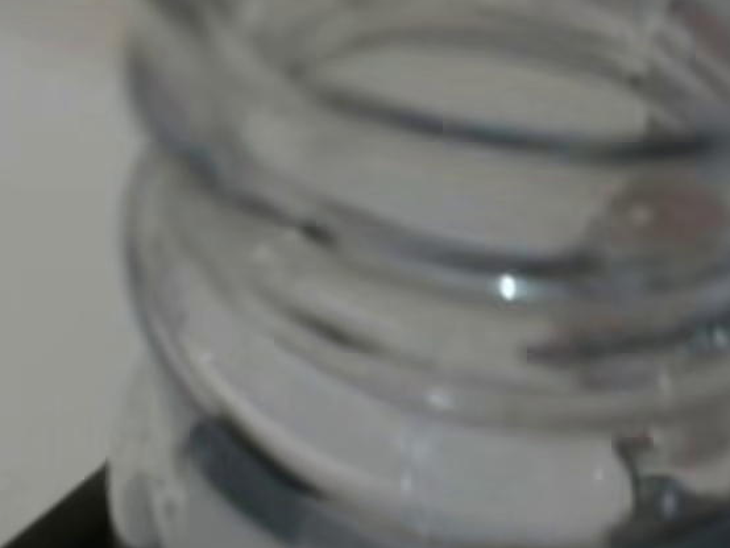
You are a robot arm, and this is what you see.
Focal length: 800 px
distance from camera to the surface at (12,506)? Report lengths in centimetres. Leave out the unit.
21.5
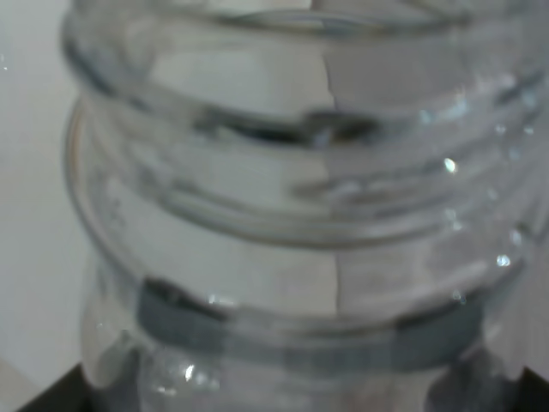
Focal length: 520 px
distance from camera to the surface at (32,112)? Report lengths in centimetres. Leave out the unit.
26.5
